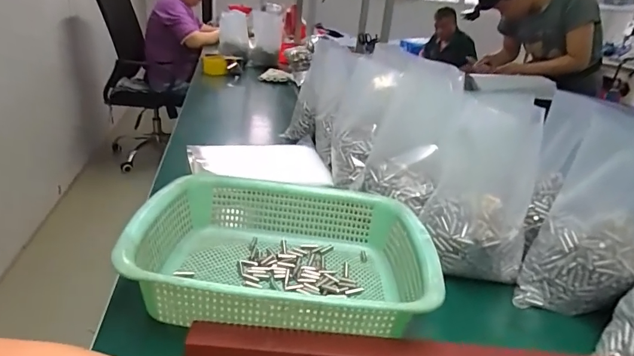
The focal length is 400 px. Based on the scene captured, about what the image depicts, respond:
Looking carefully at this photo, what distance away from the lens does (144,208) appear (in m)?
0.406

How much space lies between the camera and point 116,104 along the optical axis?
2.326 metres

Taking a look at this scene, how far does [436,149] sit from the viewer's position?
568 mm

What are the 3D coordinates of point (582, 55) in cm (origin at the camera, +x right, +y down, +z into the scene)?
(92.7, -42.6, 139.1)

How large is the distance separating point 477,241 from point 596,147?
0.170m

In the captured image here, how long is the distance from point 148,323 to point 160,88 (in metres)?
2.189

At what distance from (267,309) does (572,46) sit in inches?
60.21

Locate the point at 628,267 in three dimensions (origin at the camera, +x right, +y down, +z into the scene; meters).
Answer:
(0.327, 0.094, 0.420)

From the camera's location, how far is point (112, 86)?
7.529 feet

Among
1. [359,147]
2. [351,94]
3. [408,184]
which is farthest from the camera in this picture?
[351,94]

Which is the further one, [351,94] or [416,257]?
[351,94]

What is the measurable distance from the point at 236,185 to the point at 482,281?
340 millimetres

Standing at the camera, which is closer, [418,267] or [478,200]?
[418,267]

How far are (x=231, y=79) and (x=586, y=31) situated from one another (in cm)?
125.6

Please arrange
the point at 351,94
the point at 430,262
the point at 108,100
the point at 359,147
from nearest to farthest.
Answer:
the point at 430,262
the point at 359,147
the point at 351,94
the point at 108,100

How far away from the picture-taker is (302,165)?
2.655ft

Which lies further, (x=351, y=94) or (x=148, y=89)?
(x=148, y=89)

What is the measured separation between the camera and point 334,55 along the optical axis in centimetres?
79.4

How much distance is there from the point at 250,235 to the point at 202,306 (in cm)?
18.2

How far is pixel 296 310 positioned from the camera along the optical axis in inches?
13.45

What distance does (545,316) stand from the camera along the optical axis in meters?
0.481

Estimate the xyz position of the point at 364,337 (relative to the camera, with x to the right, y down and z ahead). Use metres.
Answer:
(0.042, 0.140, 0.350)

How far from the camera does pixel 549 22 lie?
4.760 ft
